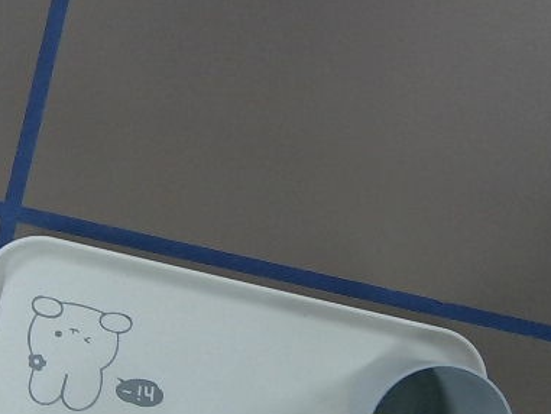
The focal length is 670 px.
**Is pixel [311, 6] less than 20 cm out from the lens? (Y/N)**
N

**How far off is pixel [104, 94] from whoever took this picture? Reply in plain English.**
About 40.4 cm from the camera.

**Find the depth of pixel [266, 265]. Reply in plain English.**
Roughly 40.7 cm.

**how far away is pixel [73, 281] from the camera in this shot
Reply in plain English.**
The depth is 39.1 cm.

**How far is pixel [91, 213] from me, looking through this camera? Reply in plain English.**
39.8 cm, roughly.

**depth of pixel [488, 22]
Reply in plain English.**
About 43.3 cm.

